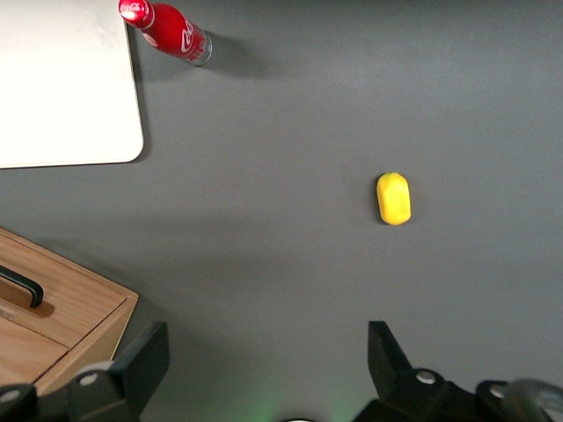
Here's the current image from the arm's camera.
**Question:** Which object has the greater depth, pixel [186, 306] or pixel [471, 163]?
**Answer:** pixel [186, 306]

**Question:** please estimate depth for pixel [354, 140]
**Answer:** approximately 523 millimetres

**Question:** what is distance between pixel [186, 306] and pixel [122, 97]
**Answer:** approximately 368 millimetres

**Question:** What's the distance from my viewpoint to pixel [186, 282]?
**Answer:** approximately 599 millimetres

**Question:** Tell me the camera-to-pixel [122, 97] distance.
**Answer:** approximately 522 millimetres

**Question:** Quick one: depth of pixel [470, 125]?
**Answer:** approximately 509 millimetres

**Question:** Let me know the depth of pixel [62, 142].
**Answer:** approximately 545 millimetres

